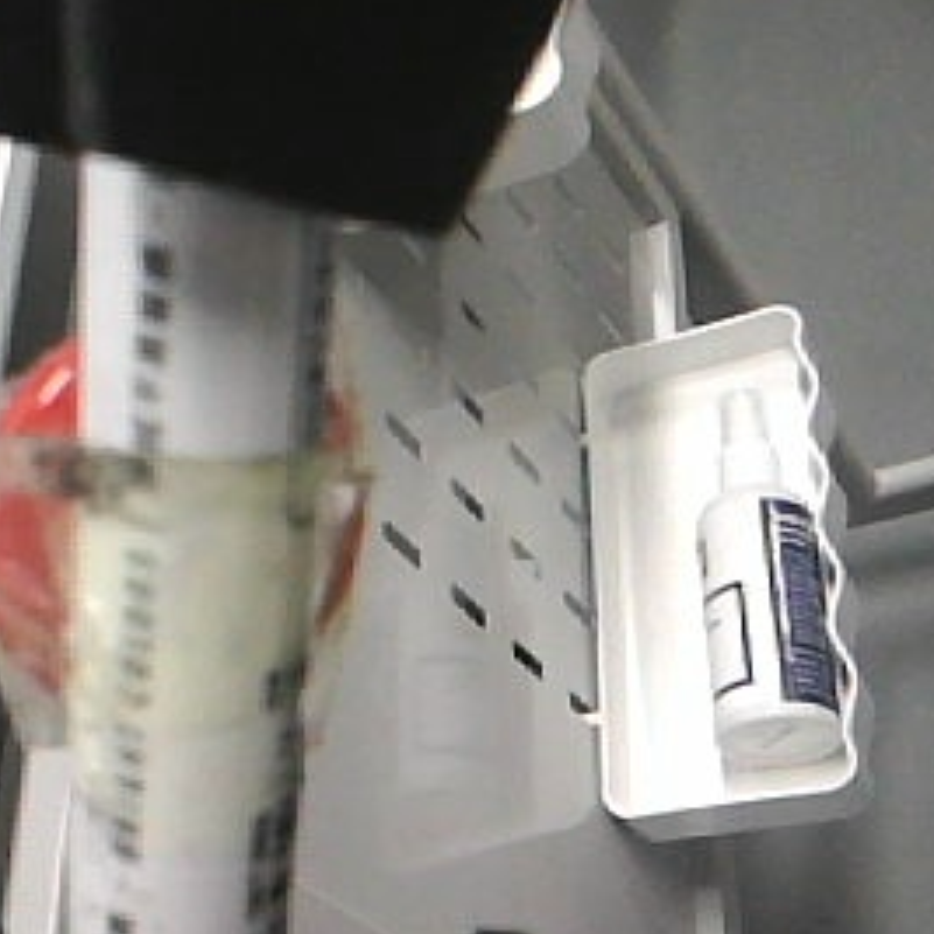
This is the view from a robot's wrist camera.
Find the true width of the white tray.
8.8 cm
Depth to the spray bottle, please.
58.9 cm
